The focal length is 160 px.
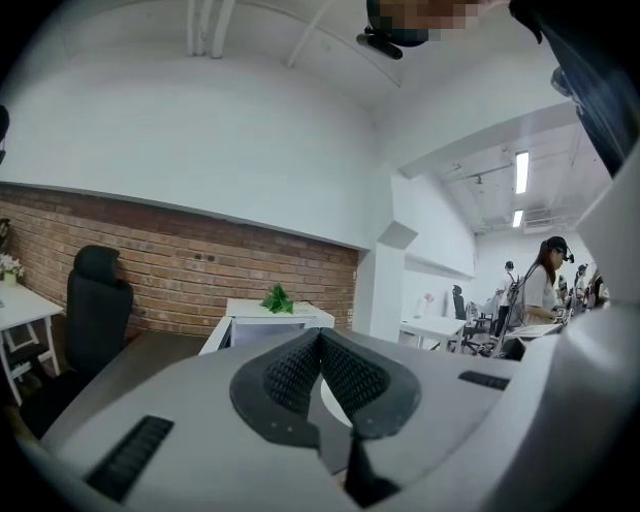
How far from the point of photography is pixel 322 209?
3.202 feet

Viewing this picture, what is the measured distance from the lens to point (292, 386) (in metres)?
0.07

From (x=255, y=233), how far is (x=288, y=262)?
27.0cm

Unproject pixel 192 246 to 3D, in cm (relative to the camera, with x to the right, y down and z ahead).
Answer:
(-68.0, -5.1, 69.5)

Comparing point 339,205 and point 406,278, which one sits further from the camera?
point 406,278

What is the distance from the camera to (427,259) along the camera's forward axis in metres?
1.73

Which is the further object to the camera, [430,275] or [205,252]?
[430,275]

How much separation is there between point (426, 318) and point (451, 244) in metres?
1.64

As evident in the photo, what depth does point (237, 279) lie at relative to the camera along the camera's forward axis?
810 millimetres

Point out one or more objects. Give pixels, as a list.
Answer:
- black office chair (98, 300)

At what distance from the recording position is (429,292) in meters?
2.06

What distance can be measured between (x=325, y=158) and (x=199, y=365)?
48.93 inches

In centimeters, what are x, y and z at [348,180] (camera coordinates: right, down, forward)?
(22.0, -58.8, 112.3)

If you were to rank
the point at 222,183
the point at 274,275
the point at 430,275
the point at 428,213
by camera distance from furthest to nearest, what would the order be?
1. the point at 430,275
2. the point at 428,213
3. the point at 274,275
4. the point at 222,183

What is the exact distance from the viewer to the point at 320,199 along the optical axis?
974 mm

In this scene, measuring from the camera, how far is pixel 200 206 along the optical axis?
0.62 m

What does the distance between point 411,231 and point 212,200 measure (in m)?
1.38

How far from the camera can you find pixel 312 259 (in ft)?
3.49
